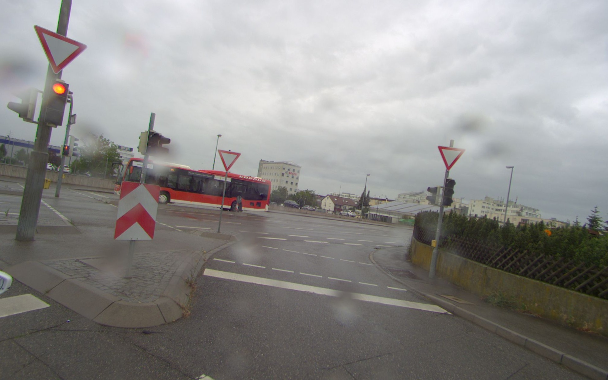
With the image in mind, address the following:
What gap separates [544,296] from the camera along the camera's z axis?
651 cm

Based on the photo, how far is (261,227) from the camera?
18.0m

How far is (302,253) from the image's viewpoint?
425 inches

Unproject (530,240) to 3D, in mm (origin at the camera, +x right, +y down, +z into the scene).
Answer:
(5167, 922, 7156)

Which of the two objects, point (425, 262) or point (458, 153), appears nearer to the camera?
point (458, 153)

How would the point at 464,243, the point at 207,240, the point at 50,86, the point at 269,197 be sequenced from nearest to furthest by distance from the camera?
the point at 50,86 → the point at 464,243 → the point at 207,240 → the point at 269,197

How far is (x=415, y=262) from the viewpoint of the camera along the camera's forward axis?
12578mm

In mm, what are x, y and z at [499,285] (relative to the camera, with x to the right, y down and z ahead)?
(4653, 2011, 7502)

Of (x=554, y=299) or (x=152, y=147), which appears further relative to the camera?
(x=152, y=147)

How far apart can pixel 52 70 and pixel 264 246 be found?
291 inches

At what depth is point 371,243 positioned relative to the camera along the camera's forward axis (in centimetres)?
2019

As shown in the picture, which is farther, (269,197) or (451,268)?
(269,197)

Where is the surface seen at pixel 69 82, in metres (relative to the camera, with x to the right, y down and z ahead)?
(-4.72, -2.25, 6.27)

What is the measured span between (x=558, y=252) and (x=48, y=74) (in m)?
11.2

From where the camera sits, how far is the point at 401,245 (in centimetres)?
2097

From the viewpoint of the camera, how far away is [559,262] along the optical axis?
6.44m

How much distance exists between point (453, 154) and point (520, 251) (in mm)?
3561

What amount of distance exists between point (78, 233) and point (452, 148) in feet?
35.3

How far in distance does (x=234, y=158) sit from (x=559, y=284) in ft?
31.8

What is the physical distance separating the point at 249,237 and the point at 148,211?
8.61 m

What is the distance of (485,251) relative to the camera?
8598mm

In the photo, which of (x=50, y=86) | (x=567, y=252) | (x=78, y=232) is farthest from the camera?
(x=78, y=232)

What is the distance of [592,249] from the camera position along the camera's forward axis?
6178mm
